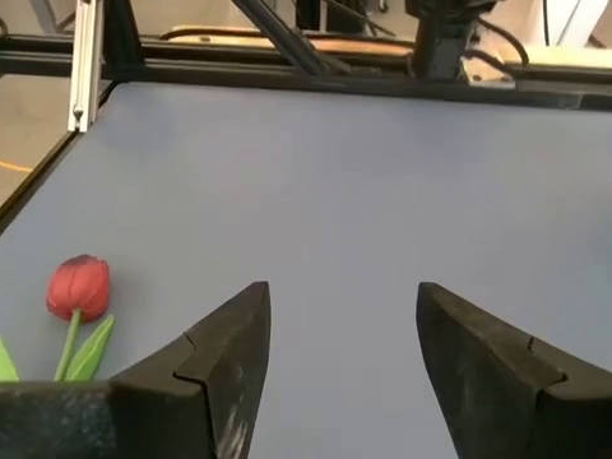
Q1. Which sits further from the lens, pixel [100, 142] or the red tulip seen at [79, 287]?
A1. pixel [100, 142]

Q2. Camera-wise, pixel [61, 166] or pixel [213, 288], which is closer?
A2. pixel [213, 288]

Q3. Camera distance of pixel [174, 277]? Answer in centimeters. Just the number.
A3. 29.2

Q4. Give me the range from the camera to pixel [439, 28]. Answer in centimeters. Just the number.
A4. 43.4

